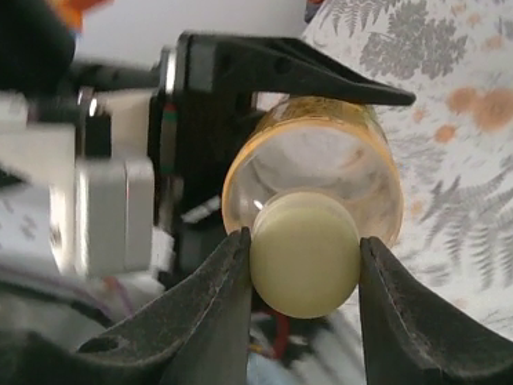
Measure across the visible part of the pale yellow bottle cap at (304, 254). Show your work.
Real size ≈ 3.3 cm
Edge pixels: (304, 192), (304, 318)
Size in pixels = 318 − 192 = 126 px
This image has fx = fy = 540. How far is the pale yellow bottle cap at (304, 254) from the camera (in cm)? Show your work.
Depth = focal length × real size ÷ size in pixels = 540 × 3.3 ÷ 126 = 14.1 cm
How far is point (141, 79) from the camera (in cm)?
25.6
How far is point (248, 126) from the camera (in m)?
0.264
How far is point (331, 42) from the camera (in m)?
0.743
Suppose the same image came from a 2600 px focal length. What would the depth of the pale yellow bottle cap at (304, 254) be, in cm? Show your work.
Depth = focal length × real size ÷ size in pixels = 2600 × 3.3 ÷ 126 = 68.1 cm
